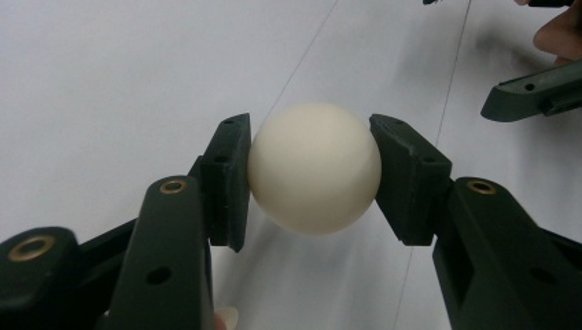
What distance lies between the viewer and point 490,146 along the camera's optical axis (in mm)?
182

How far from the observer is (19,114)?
0.426 feet

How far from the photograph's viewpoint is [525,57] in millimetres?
231

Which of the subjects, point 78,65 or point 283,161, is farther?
point 78,65

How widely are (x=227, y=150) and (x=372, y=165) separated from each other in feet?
0.120

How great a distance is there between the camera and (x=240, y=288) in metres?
0.119

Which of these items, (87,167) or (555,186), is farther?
(555,186)

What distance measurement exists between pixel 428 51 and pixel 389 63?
38 millimetres

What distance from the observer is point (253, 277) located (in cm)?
12.2

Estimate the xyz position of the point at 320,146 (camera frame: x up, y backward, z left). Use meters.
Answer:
(0.004, -0.069, -0.007)

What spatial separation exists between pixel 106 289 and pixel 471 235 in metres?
0.074

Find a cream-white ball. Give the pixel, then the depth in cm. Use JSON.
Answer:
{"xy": [313, 165], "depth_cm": 6.8}

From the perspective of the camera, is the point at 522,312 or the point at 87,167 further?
the point at 87,167

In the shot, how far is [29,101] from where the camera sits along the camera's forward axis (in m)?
0.133

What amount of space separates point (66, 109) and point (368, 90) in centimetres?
15.8

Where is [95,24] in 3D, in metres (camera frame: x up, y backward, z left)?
(0.076, -0.159, 0.106)

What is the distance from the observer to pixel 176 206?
6.4 cm

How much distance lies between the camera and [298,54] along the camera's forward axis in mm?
182
